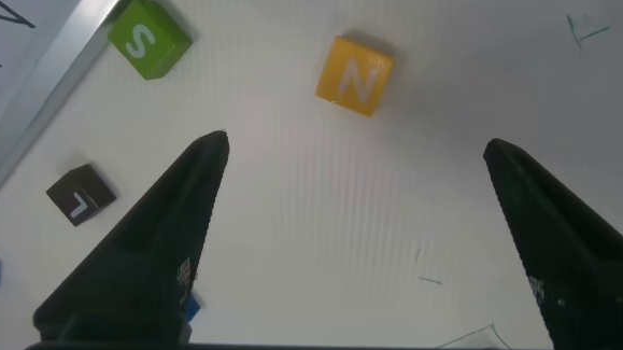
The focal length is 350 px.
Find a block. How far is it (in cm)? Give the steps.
Pixel: (149, 38)
Edge pixels: (127, 57), (170, 17)
Size in pixels = √((170 − 127)² + (57 − 17)²) = 59 px
True size ≈ 3.1 cm
Depth = focal length × true size ÷ size in pixels = 350 × 3.1 ÷ 59 = 18.4 cm
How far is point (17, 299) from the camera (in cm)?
29.2
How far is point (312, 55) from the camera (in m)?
0.178
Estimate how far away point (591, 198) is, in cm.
17.2
